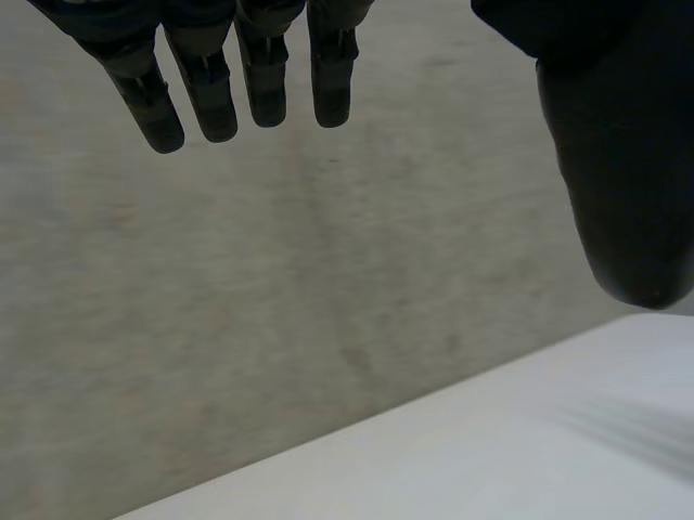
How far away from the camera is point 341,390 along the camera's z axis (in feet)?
2.278

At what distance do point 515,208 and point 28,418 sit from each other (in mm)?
841

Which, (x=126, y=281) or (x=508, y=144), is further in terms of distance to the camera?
(x=508, y=144)

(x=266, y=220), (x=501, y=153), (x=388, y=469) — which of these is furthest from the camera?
(x=501, y=153)

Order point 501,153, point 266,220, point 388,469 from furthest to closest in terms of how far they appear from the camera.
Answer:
point 501,153, point 266,220, point 388,469

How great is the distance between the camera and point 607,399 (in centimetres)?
57.2

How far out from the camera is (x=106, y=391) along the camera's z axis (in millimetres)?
589

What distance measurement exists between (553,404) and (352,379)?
0.300 meters

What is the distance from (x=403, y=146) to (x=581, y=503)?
56.0 centimetres

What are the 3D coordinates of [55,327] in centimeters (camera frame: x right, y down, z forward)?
(-39.6, 8.7, 57.1)

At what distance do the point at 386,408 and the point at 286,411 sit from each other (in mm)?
169

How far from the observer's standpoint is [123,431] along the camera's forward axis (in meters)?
0.594

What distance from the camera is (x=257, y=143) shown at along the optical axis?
0.659 metres

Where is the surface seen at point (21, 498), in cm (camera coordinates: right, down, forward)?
(-42.9, 31.0, 55.6)

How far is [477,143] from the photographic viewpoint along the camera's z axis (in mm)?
781

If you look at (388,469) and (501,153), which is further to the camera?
(501,153)

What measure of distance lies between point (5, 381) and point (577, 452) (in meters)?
0.711

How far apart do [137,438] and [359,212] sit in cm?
47.3

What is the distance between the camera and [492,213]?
0.790 metres

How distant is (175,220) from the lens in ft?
2.035

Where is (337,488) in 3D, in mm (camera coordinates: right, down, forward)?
(-13, 277, 522)

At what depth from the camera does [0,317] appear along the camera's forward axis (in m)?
0.552
